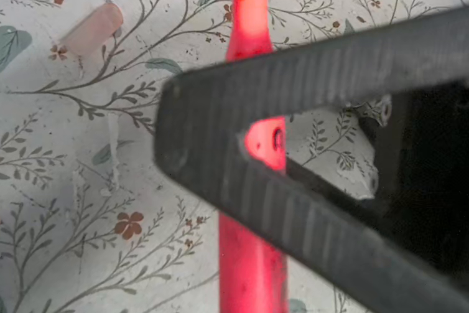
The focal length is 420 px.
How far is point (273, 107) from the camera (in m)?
0.063
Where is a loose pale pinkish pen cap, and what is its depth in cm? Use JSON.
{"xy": [94, 29], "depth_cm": 24.5}
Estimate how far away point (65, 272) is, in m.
0.192
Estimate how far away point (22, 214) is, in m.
0.196
